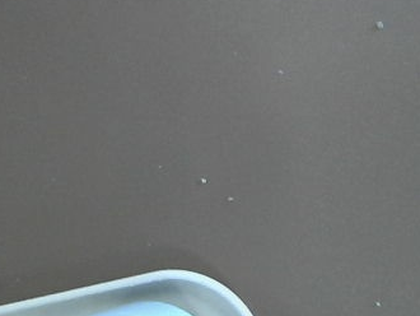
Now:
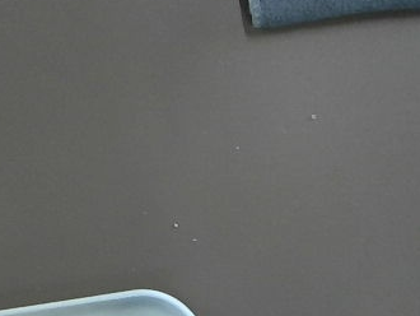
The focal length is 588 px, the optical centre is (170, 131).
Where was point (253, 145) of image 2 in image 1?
[302, 67]
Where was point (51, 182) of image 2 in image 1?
[28, 133]
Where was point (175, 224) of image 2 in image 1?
[202, 180]
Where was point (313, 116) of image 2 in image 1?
[380, 24]
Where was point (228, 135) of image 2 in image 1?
[267, 56]
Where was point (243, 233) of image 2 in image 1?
[296, 185]
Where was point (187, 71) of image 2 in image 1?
out of view
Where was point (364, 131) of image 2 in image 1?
out of view
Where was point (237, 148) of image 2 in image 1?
[280, 72]
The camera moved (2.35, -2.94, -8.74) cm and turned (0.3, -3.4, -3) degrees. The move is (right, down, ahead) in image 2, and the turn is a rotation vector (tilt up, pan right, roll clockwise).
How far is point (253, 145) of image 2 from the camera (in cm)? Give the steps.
Same point in image 1: (302, 67)
Lens distortion: small
Without the rotation = (302, 67) rotated by (-0.3, 3.4, 3) degrees = (342, 77)
Disparity in x = 342 - 253 = 89 px
Pixels from centre = 342 - 170 = 172 px
Depth = (focal length × move right - pixels from centre × move ahead) / disparity = (588 × 2.35 - 172 × (-8.74)) / 89 = (1381.8 - (-1503.28)) / 89 = 2885.08 / 89 = 32.4 cm
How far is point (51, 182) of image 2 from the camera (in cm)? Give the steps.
Same point in image 1: (28, 133)
Lens distortion: small
Without the rotation = (28, 133) rotated by (-0.3, 3.4, 3) degrees = (64, 130)
Disparity in y = 130 - 182 = -52 px
Pixels from centre = 130 - 131 = -1 px
Depth = (focal length × move down - pixels from centre × move ahead) / disparity = (588 × (-2.94) - (-1) × (-8.74)) / (-52) = (-1728.72 - 8.74) / (-52) = -1737.46 / (-52) = 33.4 cm
